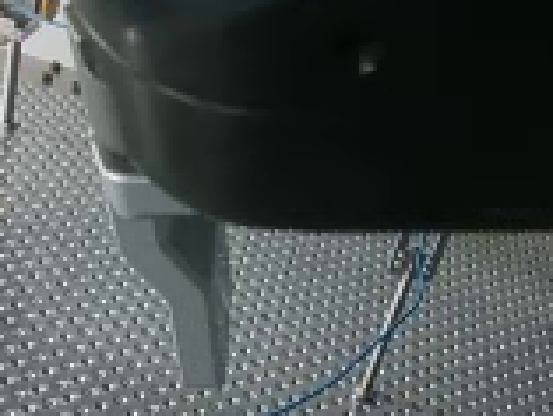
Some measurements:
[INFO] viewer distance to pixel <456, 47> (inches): 3
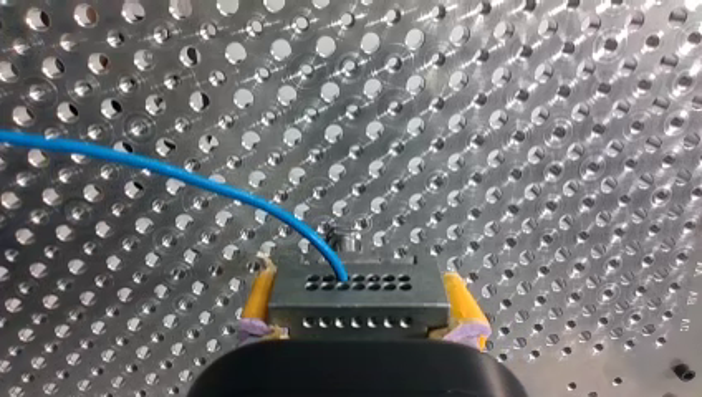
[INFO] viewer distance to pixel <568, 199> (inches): 10
